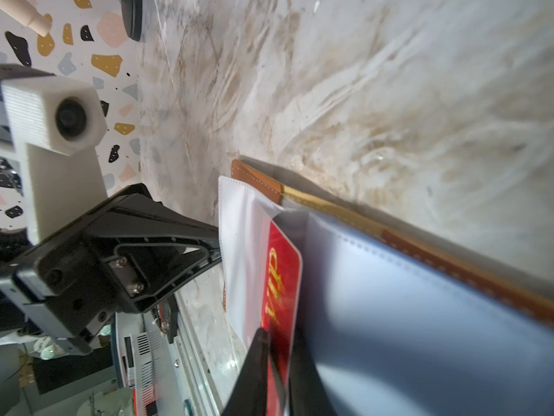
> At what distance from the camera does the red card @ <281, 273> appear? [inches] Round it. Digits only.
3
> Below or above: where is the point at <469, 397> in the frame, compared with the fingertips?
below
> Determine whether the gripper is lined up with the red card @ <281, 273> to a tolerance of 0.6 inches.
nope
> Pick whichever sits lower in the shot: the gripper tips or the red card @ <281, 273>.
the gripper tips
